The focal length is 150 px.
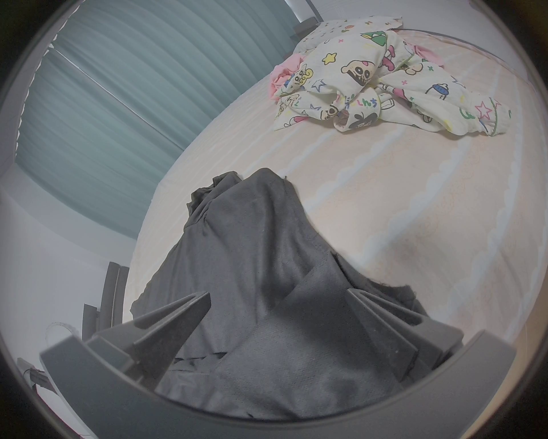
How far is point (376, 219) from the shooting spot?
11.7cm

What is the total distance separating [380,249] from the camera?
0.347 feet

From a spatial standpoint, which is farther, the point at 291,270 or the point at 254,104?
the point at 254,104

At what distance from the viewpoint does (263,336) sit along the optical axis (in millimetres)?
110

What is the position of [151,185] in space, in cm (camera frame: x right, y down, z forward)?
(-143.7, -39.5, 140.7)

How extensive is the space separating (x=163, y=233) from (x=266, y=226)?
412 millimetres

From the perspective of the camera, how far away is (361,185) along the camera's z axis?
0.139 metres

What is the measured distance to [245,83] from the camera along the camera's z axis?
40.91 inches

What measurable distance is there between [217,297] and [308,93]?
32.1 cm

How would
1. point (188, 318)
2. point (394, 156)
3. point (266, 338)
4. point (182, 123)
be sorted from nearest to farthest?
point (188, 318) → point (266, 338) → point (394, 156) → point (182, 123)

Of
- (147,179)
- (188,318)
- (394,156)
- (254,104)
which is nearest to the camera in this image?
(188,318)

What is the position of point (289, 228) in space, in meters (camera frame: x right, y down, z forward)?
(0.016, 0.009, 0.153)

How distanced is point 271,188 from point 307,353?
165mm

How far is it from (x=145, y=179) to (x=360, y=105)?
1995mm

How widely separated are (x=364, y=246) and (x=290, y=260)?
6.7cm

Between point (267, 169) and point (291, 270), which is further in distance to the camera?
point (267, 169)

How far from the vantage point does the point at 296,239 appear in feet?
0.471

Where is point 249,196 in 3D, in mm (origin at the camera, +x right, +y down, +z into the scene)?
(-30, -29, 186)

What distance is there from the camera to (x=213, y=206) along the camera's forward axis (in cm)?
23.1

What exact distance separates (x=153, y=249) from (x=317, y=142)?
543 mm

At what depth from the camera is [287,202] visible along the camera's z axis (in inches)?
6.52

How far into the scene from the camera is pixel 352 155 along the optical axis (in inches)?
6.29

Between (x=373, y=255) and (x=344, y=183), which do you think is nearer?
(x=373, y=255)
